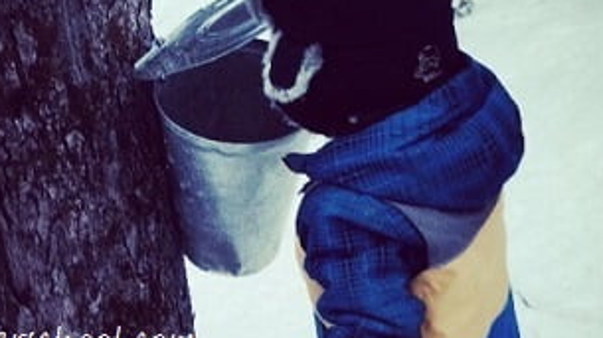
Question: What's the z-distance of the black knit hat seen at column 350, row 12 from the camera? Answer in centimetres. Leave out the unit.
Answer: 92.9

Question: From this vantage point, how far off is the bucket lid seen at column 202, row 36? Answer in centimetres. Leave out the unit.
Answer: 98.6

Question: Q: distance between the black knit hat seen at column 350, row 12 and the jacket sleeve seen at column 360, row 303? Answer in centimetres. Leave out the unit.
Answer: 31.8

